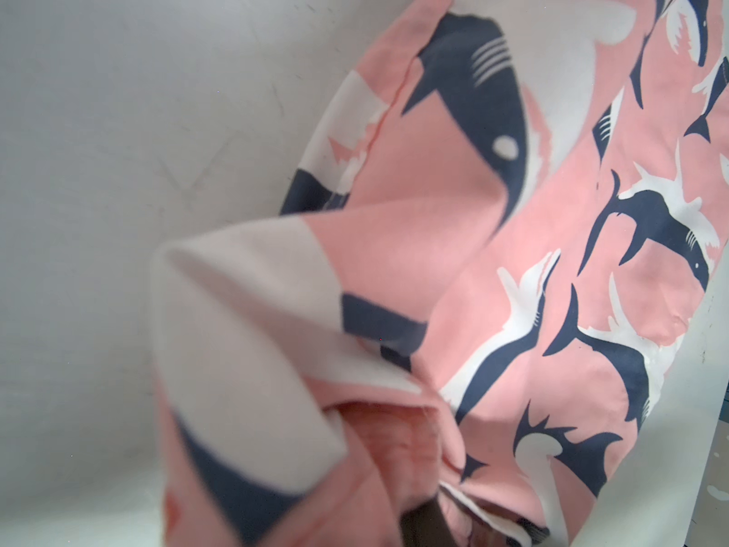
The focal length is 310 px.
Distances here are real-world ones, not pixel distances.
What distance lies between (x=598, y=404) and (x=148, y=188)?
0.771 ft

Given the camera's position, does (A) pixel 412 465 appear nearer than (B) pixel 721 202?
Yes

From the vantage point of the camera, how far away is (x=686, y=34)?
15.2 cm

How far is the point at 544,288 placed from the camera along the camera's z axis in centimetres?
13.7

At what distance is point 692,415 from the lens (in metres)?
0.404

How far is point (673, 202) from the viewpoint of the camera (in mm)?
186

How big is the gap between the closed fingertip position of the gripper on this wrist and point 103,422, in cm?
7.8

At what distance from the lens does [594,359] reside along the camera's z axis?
175 millimetres

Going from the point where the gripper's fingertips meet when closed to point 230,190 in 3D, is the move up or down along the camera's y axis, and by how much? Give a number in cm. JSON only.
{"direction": "up", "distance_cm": 7.2}

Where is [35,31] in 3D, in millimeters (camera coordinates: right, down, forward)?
(-71, -49, 70)

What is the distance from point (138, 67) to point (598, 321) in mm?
230

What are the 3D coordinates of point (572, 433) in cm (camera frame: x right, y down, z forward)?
(11.6, 8.3, 16.5)

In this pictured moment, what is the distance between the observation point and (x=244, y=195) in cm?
9.5

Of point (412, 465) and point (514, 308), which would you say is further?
point (514, 308)

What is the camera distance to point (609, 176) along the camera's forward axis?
0.492ft

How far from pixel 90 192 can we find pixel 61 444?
0.203ft

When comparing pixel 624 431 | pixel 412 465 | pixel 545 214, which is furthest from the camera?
pixel 624 431

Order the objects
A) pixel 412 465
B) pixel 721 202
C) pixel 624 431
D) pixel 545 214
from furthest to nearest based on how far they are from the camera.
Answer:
pixel 721 202, pixel 624 431, pixel 545 214, pixel 412 465

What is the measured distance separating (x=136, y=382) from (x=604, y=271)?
22.0 cm

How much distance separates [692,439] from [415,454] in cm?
61.3

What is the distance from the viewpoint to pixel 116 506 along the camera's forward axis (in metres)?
0.093

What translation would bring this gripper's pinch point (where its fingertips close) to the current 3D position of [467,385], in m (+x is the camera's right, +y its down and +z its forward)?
(0.036, -0.007, 0.026)

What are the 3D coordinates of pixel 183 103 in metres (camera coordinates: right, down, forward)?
(-0.048, -0.043, 0.084)

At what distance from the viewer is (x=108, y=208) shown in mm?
81

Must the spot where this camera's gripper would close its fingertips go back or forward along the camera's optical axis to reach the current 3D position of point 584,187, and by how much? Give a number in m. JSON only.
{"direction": "forward", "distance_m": 0.034}

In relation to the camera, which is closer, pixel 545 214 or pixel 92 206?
pixel 92 206

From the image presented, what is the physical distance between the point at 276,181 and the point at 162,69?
0.037 meters
